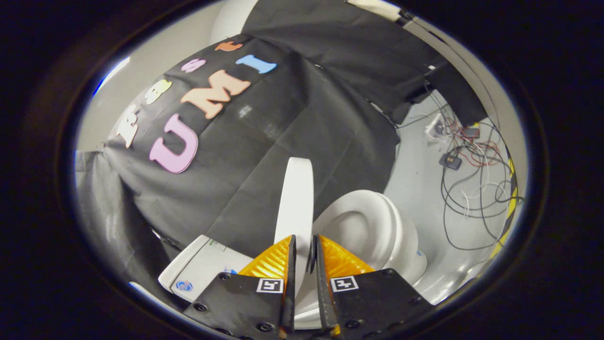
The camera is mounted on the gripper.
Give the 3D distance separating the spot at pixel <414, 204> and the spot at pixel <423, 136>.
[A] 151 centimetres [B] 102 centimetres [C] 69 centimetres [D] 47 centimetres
D
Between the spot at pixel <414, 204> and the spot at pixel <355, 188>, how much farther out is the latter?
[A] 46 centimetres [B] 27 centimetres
B
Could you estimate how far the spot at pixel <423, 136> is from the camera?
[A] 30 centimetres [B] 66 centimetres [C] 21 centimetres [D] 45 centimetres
B
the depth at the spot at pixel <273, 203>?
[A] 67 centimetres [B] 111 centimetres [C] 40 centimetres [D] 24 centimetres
A
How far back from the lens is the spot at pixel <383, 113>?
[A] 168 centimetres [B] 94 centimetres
B
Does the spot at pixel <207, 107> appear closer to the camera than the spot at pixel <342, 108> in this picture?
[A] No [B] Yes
B
